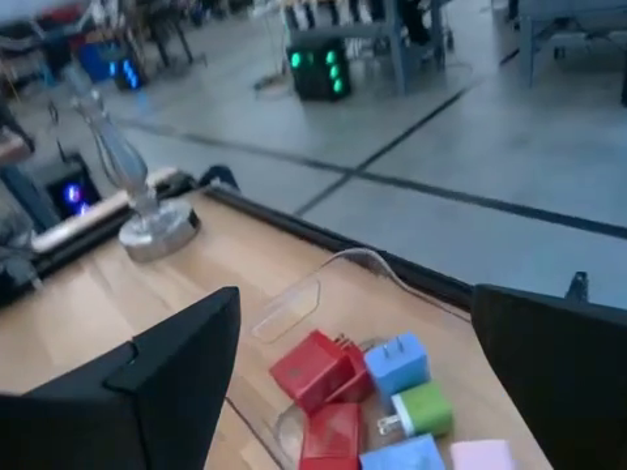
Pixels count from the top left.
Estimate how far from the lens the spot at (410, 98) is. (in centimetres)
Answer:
about 324 centimetres
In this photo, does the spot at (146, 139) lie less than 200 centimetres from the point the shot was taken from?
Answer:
no
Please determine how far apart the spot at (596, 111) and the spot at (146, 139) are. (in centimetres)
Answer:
about 378 centimetres
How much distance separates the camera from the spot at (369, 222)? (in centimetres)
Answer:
about 208 centimetres
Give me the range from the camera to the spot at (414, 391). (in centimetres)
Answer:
about 33 centimetres
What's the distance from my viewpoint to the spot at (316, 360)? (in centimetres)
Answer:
about 36 centimetres
